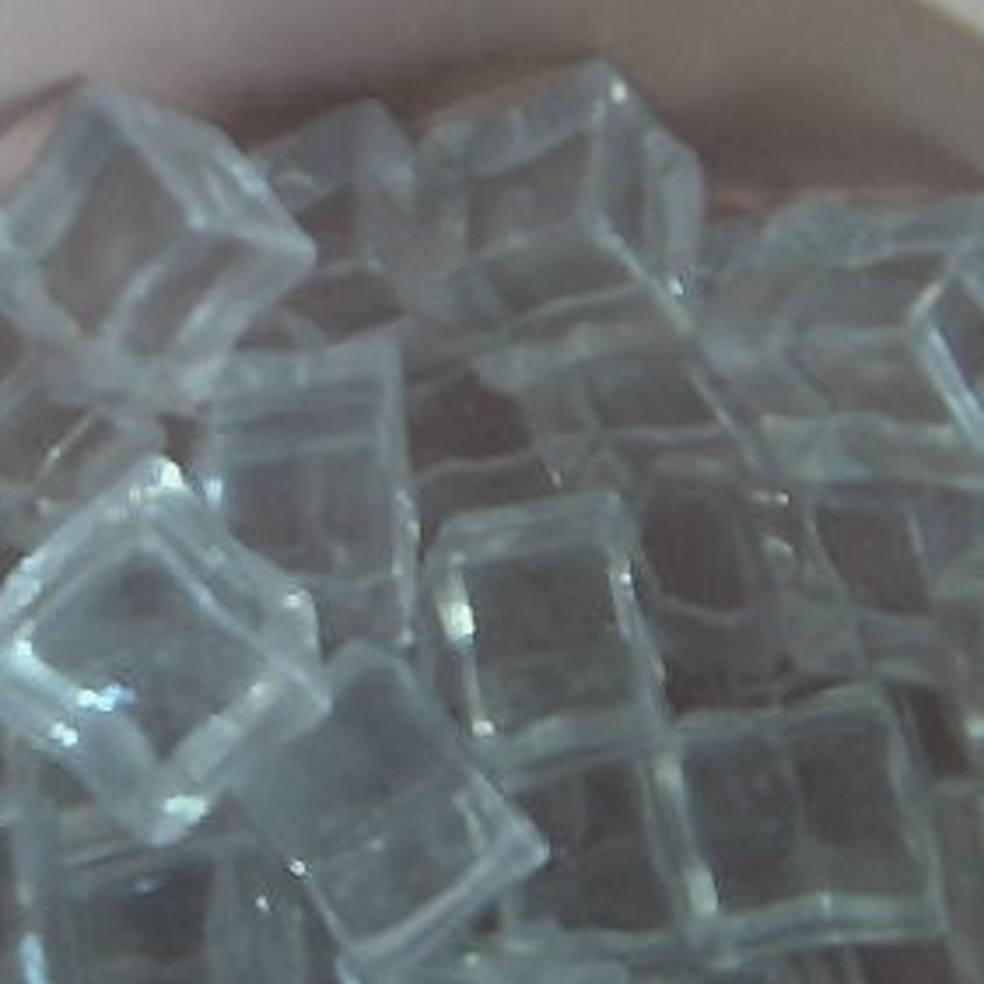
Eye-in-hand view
1. If one sentence says the ice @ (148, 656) is not left of centre and another says the ice is not right of centre, which sentence is wrong, the second or the first?
The first
2. Should someone behind the camera, looking the same way, grab the ice with their left or right hand if they want to reach across their body?
Right
